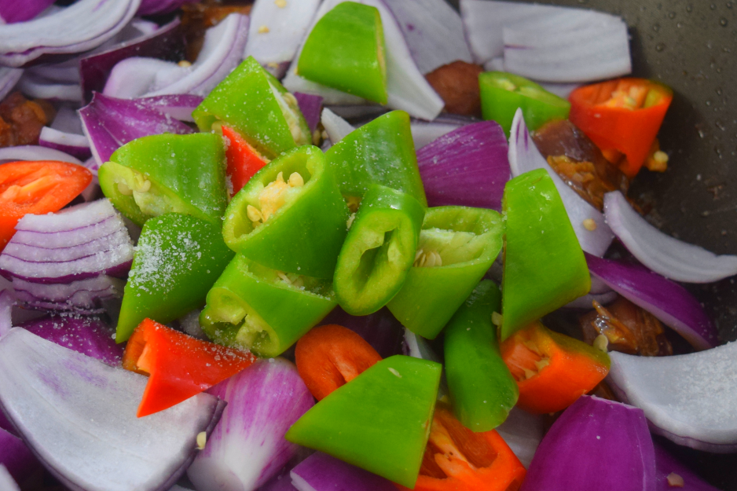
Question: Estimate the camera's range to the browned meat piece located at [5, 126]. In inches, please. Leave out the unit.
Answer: 9.8

